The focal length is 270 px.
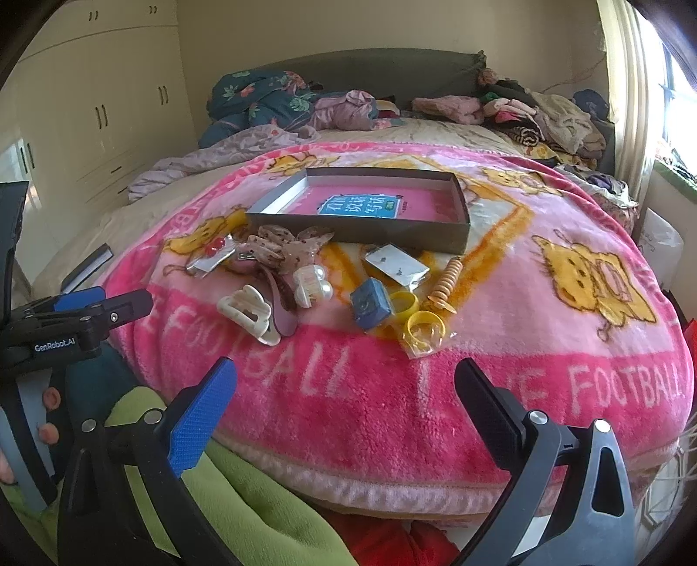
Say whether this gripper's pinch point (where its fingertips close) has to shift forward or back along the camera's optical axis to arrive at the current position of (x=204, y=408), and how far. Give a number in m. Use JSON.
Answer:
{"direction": "back", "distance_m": 0.051}

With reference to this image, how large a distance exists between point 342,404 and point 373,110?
1408mm

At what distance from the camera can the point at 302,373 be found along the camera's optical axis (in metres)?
0.218

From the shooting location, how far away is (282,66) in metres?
1.693

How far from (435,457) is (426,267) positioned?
188 millimetres

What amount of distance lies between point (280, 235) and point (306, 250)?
2.73 inches

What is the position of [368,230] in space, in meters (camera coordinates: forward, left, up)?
(0.318, -0.027, 0.067)

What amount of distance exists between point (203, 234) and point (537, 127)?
6.035 ft

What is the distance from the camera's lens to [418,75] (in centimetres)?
151.8

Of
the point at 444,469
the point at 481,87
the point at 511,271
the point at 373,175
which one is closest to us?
the point at 444,469

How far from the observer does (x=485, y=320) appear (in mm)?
231

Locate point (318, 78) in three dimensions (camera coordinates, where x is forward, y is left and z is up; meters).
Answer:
(1.694, 0.225, 1.705)

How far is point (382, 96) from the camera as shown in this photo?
1693mm

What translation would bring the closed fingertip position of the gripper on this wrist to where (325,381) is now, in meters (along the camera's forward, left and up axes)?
(0.082, 0.018, -0.042)

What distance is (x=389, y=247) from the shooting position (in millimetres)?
311

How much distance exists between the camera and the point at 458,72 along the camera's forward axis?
4.636ft

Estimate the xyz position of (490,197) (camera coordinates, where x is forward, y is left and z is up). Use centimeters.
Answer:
(43.5, -27.4, 17.0)

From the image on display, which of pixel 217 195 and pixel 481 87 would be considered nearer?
pixel 217 195

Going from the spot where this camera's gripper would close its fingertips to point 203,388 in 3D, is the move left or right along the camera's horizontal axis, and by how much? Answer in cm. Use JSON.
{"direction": "left", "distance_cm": 5.3}

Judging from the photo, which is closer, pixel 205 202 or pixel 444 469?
pixel 444 469

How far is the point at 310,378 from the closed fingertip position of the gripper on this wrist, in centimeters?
10.0

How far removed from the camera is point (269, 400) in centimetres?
20.9

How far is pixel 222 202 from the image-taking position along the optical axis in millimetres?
513

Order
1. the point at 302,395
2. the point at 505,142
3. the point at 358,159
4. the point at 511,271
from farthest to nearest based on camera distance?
the point at 505,142, the point at 358,159, the point at 511,271, the point at 302,395

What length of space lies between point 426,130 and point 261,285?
48.96 inches

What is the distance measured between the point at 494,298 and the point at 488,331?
0.151ft

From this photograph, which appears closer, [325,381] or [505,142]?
[325,381]
